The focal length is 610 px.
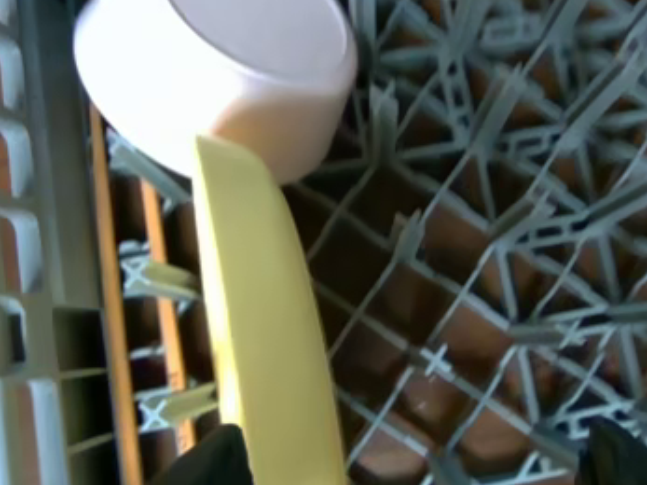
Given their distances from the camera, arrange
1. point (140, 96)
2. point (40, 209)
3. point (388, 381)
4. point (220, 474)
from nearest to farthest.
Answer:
point (220, 474)
point (140, 96)
point (40, 209)
point (388, 381)

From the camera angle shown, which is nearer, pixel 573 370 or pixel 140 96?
pixel 140 96

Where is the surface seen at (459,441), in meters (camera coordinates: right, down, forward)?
(0.070, 0.102, 0.302)

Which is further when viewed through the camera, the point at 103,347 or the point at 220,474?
the point at 103,347

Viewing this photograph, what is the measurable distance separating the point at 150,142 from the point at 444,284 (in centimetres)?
15.3

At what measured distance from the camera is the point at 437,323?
30.9 cm

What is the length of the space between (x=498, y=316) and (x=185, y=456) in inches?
9.50

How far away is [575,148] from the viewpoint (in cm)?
31.1

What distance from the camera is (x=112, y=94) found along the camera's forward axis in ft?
0.809

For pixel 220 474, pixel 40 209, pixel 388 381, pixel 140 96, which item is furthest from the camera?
pixel 388 381

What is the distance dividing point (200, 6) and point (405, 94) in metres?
0.123

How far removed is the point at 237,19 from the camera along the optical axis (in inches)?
9.59

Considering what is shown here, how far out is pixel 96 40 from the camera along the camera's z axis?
0.824ft

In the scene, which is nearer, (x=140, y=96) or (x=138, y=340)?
(x=140, y=96)

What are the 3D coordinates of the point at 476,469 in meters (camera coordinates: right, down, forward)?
(0.079, 0.116, 0.300)

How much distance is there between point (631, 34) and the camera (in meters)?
0.315

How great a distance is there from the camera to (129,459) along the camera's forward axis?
300 mm

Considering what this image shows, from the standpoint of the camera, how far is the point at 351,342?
31.5 cm

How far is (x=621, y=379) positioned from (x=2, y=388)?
0.906 feet

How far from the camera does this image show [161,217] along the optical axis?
1.063 ft

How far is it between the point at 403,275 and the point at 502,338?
6.1 cm

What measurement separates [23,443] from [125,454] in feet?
0.172

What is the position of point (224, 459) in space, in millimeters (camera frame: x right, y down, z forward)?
(-14, 31, 87)
